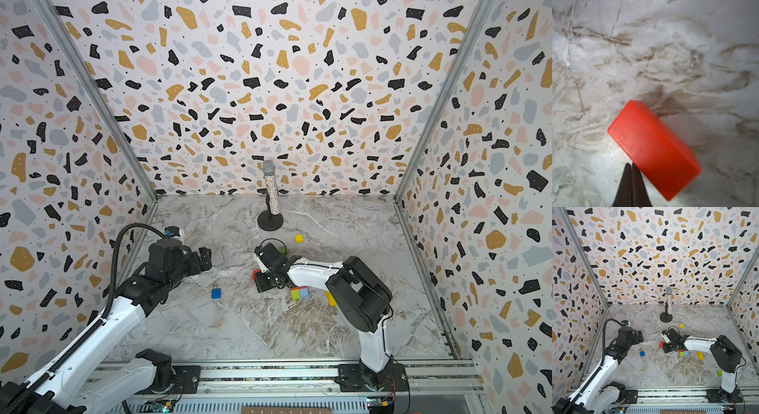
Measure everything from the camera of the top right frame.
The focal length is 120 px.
| the point at (588, 128) farther than the point at (618, 188) by (cm) | 4.9 |
| the red brick seen at (653, 148) vs the point at (744, 152) nearer | red brick seen at (653, 148) |
| measured depth of the point at (593, 110) (cm) | 11.6 |
| distance camera to the point at (729, 157) (cm) | 10.1 |
| d(the point at (729, 157), the point at (623, 144)) (cm) | 8.0 |
| estimated depth of the point at (623, 144) (cm) | 8.2 |
| depth at the point at (571, 68) (cm) | 11.9 |
